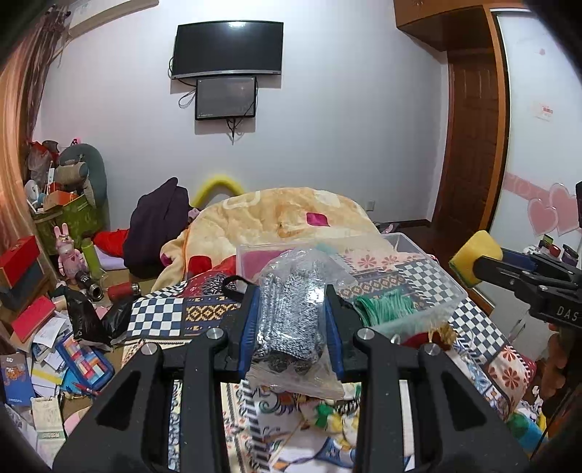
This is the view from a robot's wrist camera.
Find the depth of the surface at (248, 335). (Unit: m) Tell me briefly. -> The range from the camera to the surface at (248, 335) is 0.082 m.
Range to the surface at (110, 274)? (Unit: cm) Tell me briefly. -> In this image, the depth of the surface at (110, 274) is roughly 70.9 cm.
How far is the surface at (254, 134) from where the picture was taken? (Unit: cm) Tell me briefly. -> In camera coordinates, the surface at (254, 134) has a depth of 141.8 cm.
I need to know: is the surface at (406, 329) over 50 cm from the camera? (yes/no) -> no
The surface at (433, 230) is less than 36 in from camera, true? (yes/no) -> no
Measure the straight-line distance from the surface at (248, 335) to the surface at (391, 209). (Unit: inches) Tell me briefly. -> The distance from the surface at (248, 335) to the surface at (391, 209) is 87.1 in.
